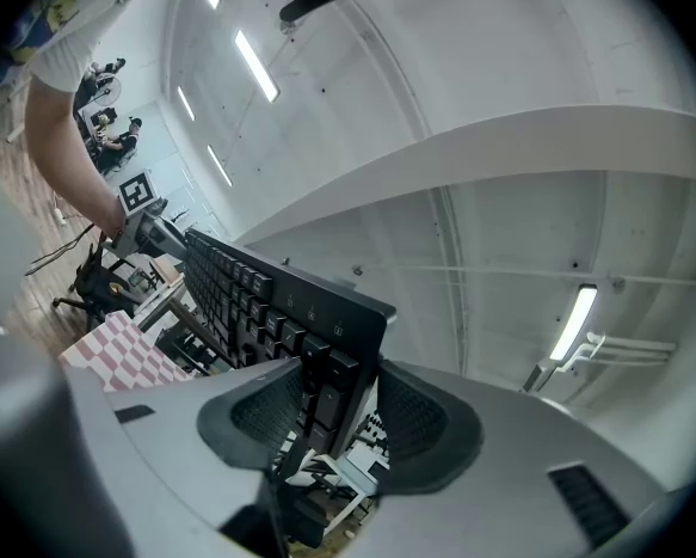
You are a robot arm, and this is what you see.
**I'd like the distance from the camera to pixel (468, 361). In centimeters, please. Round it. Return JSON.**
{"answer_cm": 363}

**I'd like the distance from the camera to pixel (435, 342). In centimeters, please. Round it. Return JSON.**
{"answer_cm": 415}

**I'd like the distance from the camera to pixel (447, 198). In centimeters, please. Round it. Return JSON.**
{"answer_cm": 182}

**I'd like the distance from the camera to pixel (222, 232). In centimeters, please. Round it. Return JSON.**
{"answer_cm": 491}

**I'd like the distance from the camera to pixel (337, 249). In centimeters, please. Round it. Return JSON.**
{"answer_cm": 427}

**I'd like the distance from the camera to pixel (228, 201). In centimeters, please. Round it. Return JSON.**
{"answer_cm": 503}

